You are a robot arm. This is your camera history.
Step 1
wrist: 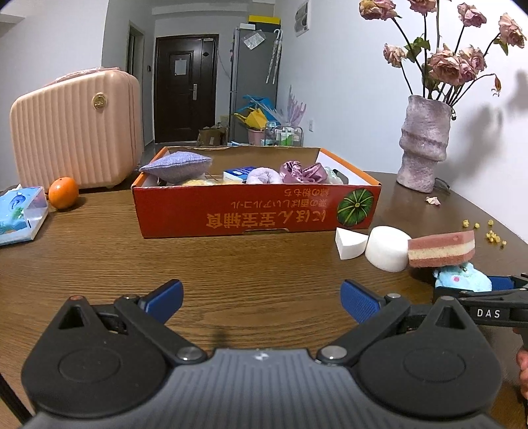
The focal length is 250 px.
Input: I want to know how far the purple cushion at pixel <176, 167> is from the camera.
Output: Roughly 30.1 cm
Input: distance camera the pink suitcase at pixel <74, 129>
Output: Roughly 34.3 cm
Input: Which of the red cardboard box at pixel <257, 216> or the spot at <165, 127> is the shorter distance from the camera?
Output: The red cardboard box at pixel <257, 216>
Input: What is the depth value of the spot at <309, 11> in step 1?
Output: Roughly 152.2 cm
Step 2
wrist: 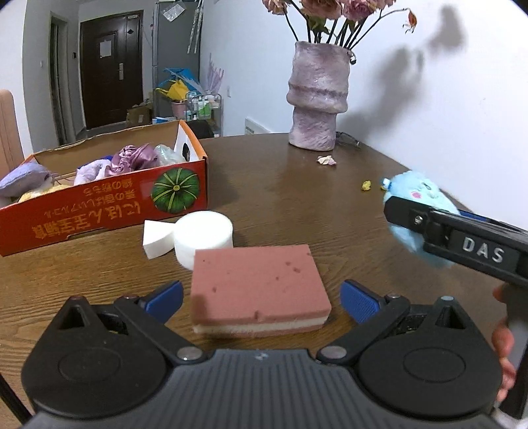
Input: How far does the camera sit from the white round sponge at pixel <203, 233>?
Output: Roughly 22.5 cm
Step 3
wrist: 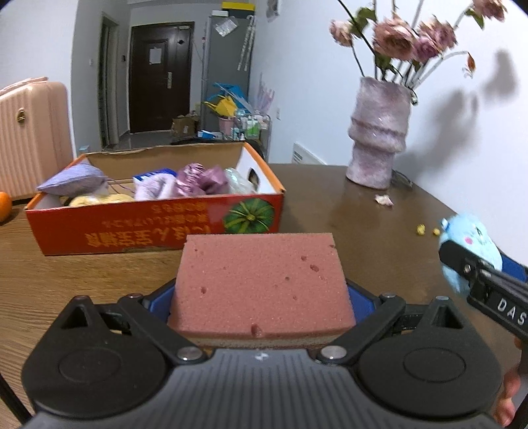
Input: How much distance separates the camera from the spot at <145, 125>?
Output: Roughly 408.5 cm
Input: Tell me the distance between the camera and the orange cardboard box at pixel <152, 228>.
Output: Roughly 25.7 cm
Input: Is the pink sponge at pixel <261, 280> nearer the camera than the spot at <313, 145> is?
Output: Yes
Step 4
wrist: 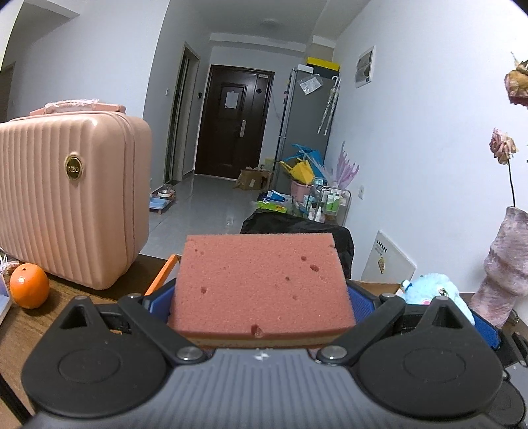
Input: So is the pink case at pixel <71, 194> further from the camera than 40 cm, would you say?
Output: No
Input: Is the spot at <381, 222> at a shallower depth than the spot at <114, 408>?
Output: No
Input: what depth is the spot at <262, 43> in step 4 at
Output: Roughly 352.2 cm
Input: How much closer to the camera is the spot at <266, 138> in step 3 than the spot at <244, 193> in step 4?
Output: 185.8 cm
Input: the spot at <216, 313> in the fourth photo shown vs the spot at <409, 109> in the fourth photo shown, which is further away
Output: The spot at <409, 109> in the fourth photo shown
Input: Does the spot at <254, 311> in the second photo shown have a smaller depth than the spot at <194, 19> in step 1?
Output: Yes
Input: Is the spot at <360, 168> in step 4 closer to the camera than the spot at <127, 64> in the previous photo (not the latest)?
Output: Yes
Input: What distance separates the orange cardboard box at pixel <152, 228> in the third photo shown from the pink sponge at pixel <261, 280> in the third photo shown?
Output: Roughly 18.2 cm
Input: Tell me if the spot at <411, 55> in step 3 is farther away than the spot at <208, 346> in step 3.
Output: Yes
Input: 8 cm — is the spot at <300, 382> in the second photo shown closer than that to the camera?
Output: Yes
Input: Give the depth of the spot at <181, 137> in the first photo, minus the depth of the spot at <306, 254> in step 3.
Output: 429.6 cm
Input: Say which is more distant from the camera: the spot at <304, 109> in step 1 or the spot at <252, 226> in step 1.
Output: The spot at <304, 109> in step 1
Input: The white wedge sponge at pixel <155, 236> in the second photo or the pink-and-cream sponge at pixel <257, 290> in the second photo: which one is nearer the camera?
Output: The pink-and-cream sponge
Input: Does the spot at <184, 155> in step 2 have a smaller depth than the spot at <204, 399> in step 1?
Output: No
